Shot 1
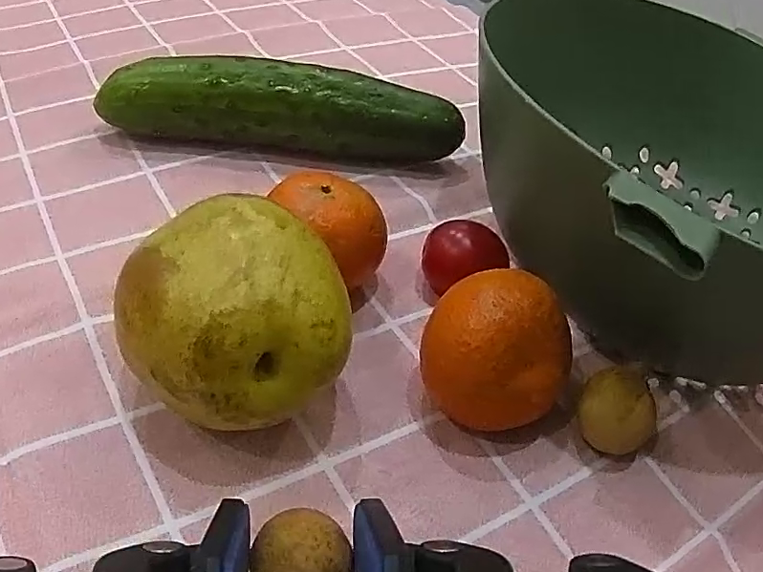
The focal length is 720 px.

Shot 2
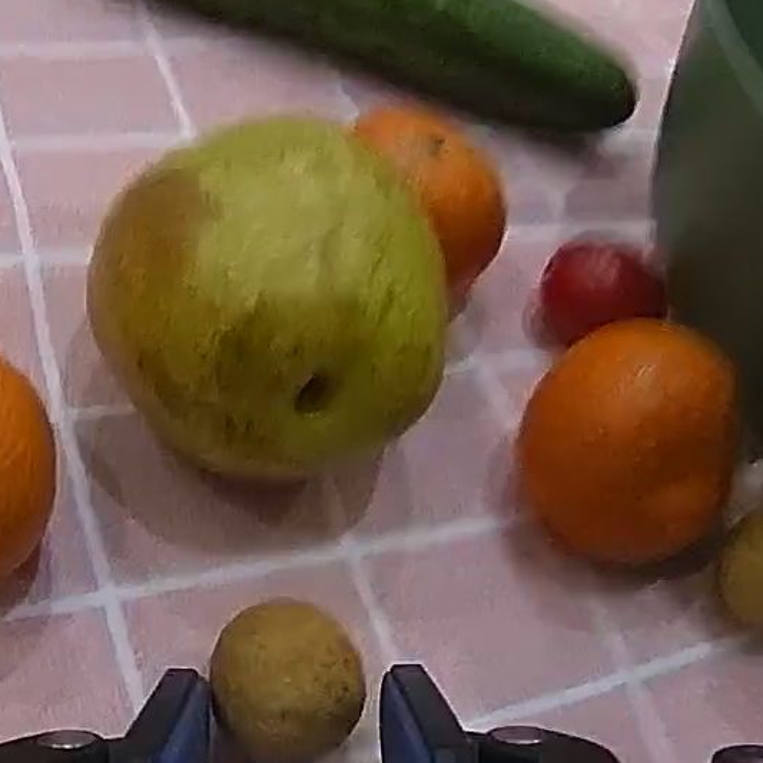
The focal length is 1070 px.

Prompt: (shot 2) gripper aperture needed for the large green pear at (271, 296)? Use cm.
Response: 6.2

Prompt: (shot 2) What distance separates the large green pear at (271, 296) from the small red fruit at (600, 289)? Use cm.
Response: 10.7

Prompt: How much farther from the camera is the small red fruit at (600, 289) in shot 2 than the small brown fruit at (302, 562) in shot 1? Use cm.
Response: 10.6

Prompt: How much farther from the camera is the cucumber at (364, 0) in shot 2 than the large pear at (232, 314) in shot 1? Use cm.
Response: 11.6

